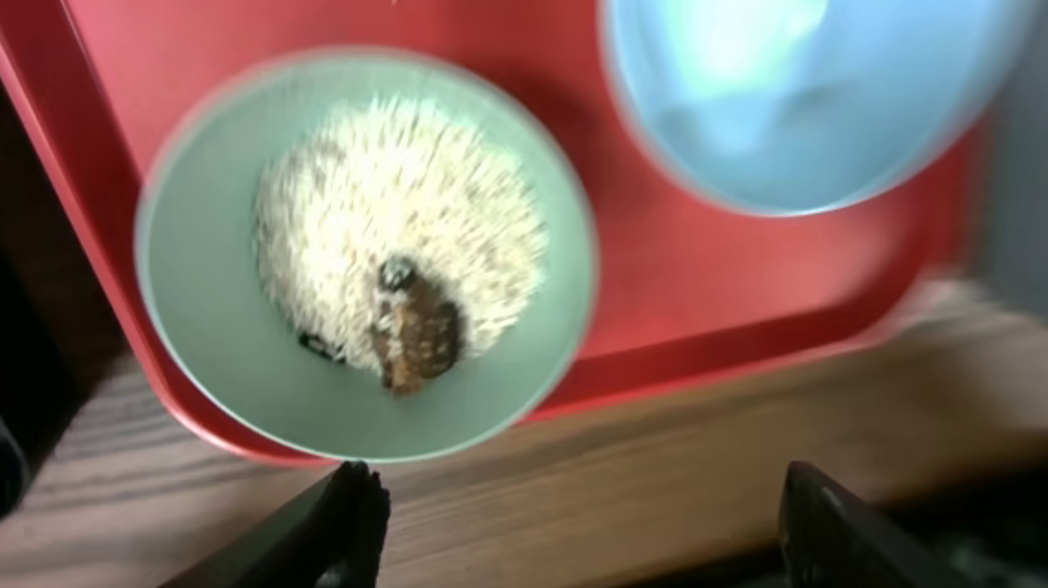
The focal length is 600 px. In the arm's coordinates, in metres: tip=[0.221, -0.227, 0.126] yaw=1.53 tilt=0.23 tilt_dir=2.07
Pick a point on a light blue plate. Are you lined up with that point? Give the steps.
Light blue plate: at (809, 61)
Spot straight below the gripper: (516, 272)
Offset right in the picture: about 0.103 m
Offset up in the picture: about 0.069 m
Picture right, in the arm's axes = (cos(yaw), sin(yaw)) = (cos(1.53), sin(1.53)) = (0.041, 0.999)
Picture up, in the arm's axes = (-sin(yaw), cos(yaw)) = (-0.999, 0.041)
Move = offset right * picture right + offset up * picture up = 0.103 * (0.041, 0.999) + 0.069 * (-0.999, 0.041) = (-0.065, 0.106) m
Target = tip + move = (0.221, -0.227) + (-0.065, 0.106) = (0.156, -0.121) m
Length of the move = sqrt((-0.065)^2 + 0.106^2) = 0.124 m
Lined up (within 0.02 m)? 0.124 >= 0.02, so no
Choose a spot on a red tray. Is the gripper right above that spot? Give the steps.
Red tray: at (736, 293)
Spot straight below the gripper: (516, 272)
Offset right in the picture: about 0.089 m
Offset up in the picture: about -0.018 m
Picture right, in the arm's axes = (cos(yaw), sin(yaw)) = (cos(1.53), sin(1.53)) = (0.041, 0.999)
Picture up, in the arm's axes = (-sin(yaw), cos(yaw)) = (-0.999, 0.041)
Move = offset right * picture right + offset up * picture up = 0.089 * (0.041, 0.999) + (-0.018) * (-0.999, 0.041) = (0.022, 0.088) m
Target = tip + move = (0.221, -0.227) + (0.022, 0.088) = (0.243, -0.139) m
Length of the move = sqrt(0.022^2 + 0.088^2) = 0.091 m
Lined up (within 0.02 m)? 0.091 >= 0.02, so no
